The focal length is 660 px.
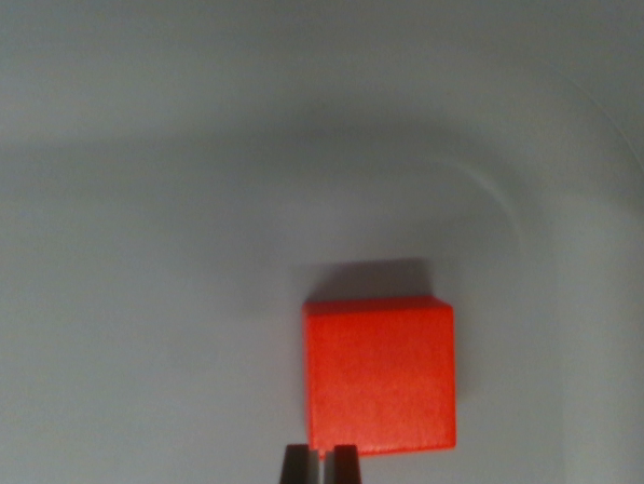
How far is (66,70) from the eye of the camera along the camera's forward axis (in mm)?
196

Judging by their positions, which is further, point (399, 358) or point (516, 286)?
point (516, 286)

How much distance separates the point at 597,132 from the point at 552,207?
2.7 cm

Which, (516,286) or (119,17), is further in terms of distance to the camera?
(516,286)

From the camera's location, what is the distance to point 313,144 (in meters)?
0.20

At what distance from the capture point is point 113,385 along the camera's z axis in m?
0.20

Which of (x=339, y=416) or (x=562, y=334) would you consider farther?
(x=562, y=334)

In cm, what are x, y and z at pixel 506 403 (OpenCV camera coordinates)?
(6.1, 5.3, 21.9)

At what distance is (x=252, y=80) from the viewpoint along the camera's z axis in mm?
201

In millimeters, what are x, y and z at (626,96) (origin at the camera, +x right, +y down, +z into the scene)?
(96, -46, 211)

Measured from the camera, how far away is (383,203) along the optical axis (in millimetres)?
209

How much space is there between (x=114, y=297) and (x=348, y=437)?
0.08m

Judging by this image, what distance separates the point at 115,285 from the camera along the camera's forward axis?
203 millimetres

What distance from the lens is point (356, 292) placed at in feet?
0.69

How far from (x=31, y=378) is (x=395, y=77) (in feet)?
0.47

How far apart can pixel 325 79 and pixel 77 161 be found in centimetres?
7.9

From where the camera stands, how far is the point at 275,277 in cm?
20.8

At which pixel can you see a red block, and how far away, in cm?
(379, 375), 19.4 cm
